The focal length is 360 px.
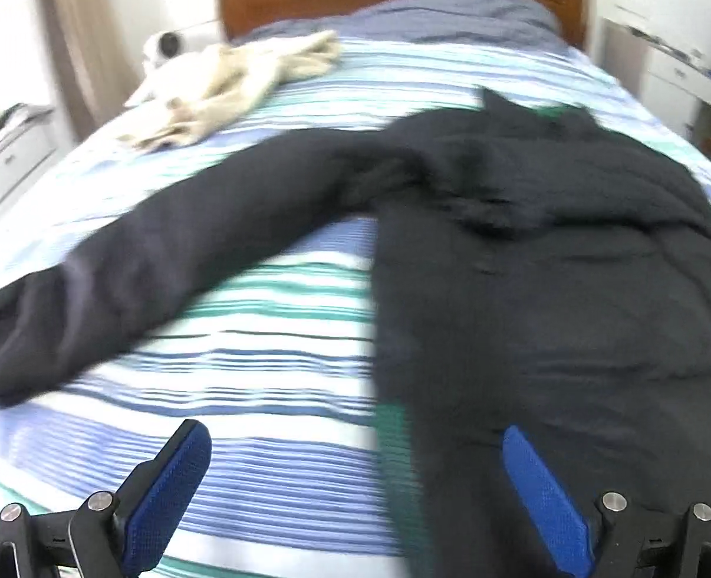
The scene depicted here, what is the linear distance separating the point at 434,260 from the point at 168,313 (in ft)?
0.63

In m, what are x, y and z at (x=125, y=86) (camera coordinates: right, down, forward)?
(-1.328, -1.219, 1.601)

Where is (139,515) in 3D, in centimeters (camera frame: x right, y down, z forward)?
(-4.7, 4.7, 5.8)

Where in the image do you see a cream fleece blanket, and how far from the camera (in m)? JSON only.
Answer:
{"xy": [239, 78], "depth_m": 0.627}

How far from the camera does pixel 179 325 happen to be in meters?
0.24

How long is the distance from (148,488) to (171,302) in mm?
205

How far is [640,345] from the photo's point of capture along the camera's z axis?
6.89 inches

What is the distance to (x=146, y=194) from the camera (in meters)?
0.39

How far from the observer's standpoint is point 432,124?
0.43m

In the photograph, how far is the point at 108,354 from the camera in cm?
22.5

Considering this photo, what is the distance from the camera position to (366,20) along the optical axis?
1277 mm

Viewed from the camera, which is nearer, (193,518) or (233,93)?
(193,518)

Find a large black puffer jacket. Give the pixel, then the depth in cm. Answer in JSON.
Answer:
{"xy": [582, 284], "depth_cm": 21.8}

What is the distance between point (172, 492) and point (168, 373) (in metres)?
0.16

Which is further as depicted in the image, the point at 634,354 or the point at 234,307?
the point at 234,307

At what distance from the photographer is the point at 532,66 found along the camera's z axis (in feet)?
3.03

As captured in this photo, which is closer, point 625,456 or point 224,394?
point 625,456

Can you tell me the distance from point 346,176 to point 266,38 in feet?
5.04

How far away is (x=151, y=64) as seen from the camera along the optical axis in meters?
1.46
